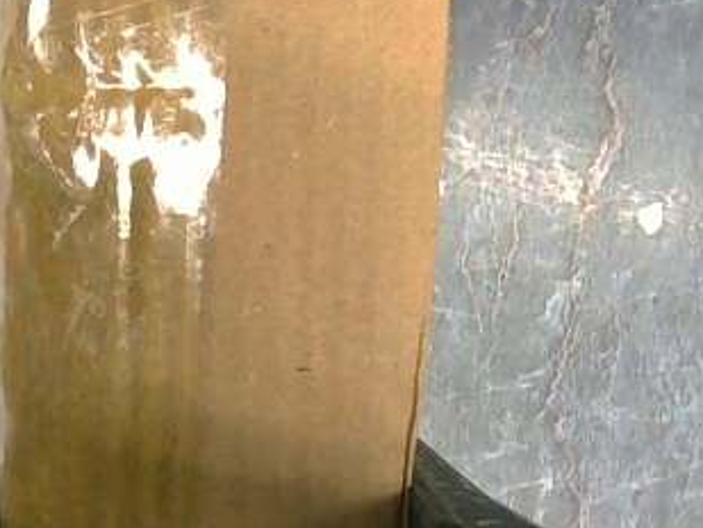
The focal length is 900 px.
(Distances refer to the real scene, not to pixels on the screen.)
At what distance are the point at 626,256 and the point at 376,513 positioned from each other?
0.125 meters

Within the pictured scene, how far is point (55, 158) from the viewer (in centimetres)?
9.7

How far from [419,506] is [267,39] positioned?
5.9cm

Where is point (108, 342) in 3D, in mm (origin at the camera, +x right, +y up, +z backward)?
(-27, -9, -98)

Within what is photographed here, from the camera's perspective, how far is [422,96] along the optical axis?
0.110m

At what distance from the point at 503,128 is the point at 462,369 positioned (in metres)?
0.055

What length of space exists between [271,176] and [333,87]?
1.3cm

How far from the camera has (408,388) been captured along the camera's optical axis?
0.369 ft

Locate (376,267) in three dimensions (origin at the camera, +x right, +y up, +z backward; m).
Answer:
(0.003, -0.001, -0.109)

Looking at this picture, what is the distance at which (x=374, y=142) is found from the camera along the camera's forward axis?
0.108m

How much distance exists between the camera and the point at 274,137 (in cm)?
10.3

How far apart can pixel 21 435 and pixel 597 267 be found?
0.151 m

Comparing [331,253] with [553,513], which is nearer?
[331,253]

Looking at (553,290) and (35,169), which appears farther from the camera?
(553,290)

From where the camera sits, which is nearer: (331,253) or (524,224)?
(331,253)

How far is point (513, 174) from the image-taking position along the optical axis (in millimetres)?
209

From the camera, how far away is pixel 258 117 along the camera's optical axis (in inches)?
4.03

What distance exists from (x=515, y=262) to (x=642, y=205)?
33mm

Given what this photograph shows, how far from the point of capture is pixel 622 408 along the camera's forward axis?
21.8 centimetres

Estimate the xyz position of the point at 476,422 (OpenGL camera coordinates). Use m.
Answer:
(0.029, -0.037, -0.210)

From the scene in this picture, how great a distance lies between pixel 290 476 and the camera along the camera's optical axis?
4.14 inches
